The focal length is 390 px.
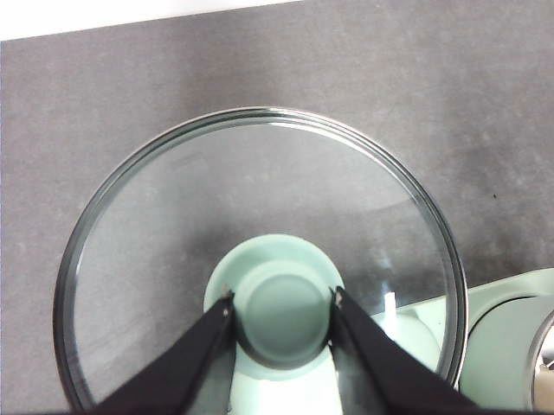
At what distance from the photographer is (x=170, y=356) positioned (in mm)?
83

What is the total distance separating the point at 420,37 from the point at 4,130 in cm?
48.1

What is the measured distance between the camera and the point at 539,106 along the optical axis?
18.91 inches

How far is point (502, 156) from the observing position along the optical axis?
456 mm

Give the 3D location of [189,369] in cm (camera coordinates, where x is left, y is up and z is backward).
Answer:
(1.9, -3.2, -7.8)

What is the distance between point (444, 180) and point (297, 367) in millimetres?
388

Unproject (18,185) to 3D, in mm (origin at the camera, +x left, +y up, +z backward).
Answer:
(260, 22, -388)

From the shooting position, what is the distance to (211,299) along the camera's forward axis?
4.69 inches

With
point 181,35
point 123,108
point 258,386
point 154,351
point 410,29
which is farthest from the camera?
point 410,29

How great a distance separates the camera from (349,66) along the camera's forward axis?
1.536ft

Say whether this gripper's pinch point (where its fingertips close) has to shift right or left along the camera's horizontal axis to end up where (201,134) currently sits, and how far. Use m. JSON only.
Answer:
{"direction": "left", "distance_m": 0.034}

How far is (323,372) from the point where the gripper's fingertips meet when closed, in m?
0.039

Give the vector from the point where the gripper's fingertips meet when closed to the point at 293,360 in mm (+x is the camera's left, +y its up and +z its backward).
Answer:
(-1, -10, 21)

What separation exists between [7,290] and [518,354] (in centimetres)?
42.4

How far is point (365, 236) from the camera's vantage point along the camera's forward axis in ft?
1.314

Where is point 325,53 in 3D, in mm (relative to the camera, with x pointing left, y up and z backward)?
(-50, 185, -470)

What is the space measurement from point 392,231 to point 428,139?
0.126 m

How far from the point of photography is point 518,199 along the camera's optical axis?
1.458 ft

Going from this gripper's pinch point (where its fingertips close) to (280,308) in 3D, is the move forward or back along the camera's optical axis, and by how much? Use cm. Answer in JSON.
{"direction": "back", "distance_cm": 1.7}

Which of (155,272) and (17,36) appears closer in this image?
(155,272)

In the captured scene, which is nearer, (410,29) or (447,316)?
(447,316)

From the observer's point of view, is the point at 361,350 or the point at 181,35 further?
the point at 181,35

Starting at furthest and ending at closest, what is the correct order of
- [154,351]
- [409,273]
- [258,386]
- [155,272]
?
[409,273], [155,272], [154,351], [258,386]

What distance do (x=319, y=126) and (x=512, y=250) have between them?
362 millimetres

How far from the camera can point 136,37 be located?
1.467 ft

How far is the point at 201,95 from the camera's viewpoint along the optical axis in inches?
17.18

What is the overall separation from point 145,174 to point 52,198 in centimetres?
29.1
